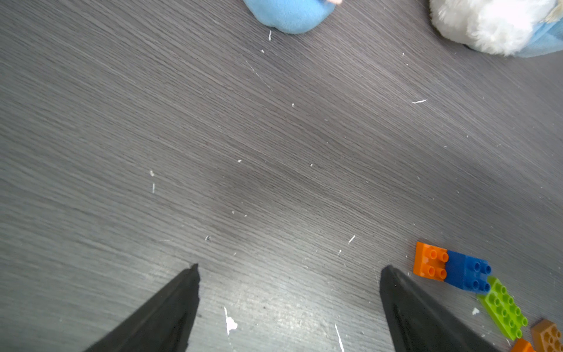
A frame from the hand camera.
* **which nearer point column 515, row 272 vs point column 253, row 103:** point column 253, row 103
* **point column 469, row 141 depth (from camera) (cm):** 25.3
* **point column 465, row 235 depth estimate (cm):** 23.7
